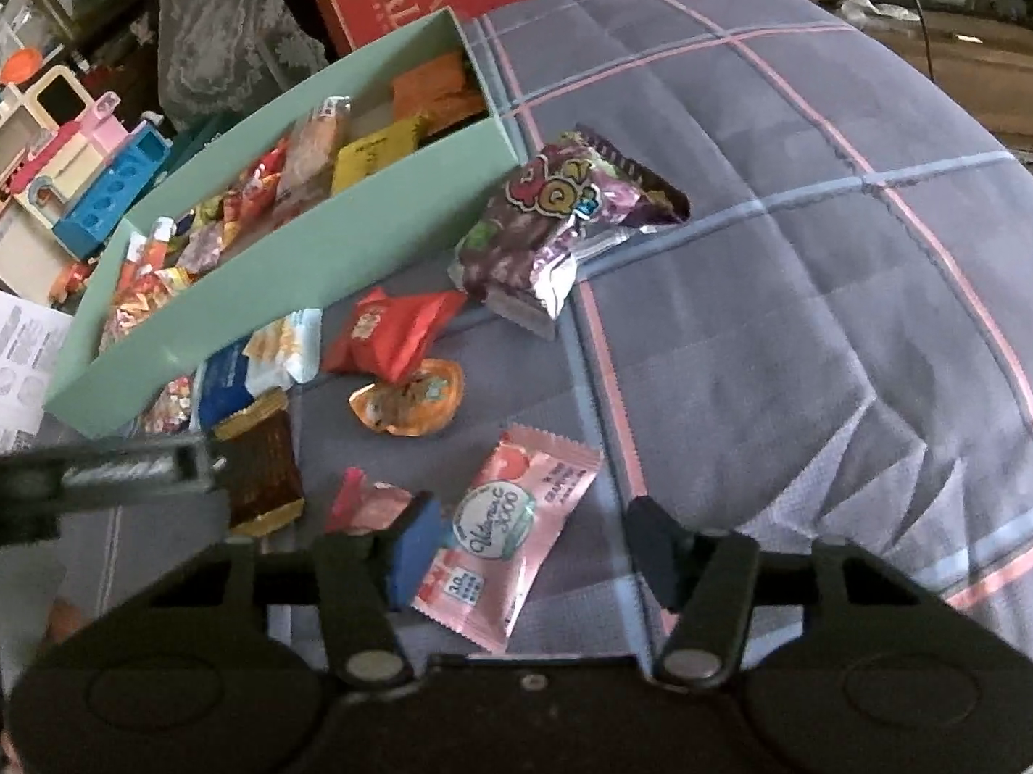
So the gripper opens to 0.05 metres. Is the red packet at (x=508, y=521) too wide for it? no
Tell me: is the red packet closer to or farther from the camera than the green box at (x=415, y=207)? closer
